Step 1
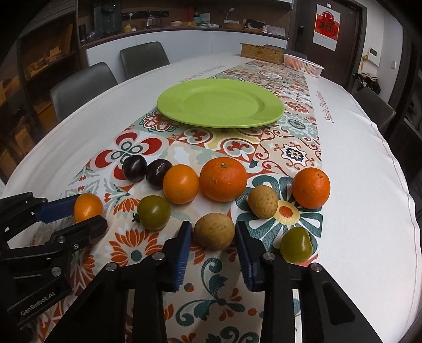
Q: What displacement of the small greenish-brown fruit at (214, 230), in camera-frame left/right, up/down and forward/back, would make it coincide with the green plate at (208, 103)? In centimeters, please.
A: left 0.9, up 17.0 and forward 16.0
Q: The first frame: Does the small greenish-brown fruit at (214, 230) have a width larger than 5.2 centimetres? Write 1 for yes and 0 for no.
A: 0
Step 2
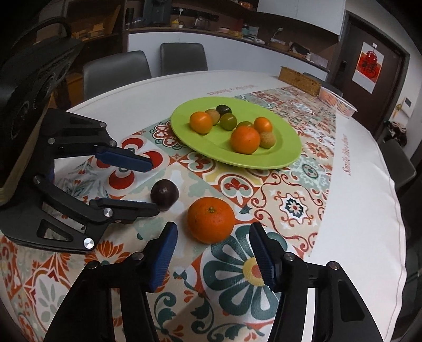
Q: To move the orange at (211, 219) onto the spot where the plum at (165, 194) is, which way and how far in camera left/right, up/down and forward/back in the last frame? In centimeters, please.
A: left 4.2, up 1.7 and forward 2.2
